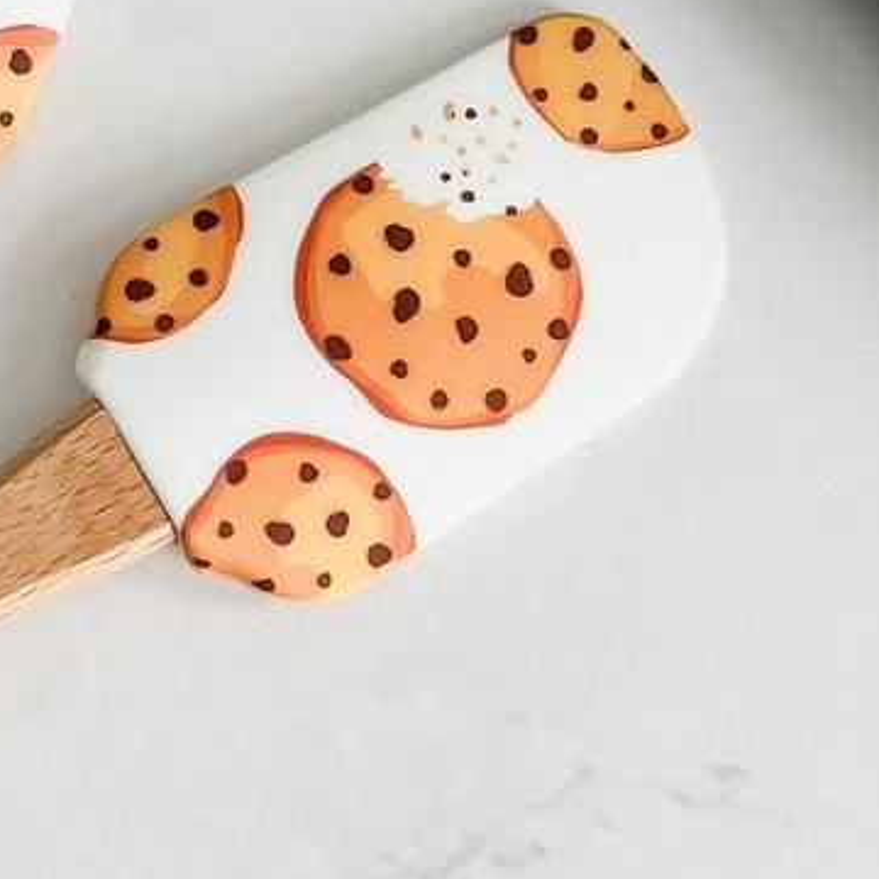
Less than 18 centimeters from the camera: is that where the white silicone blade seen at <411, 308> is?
No
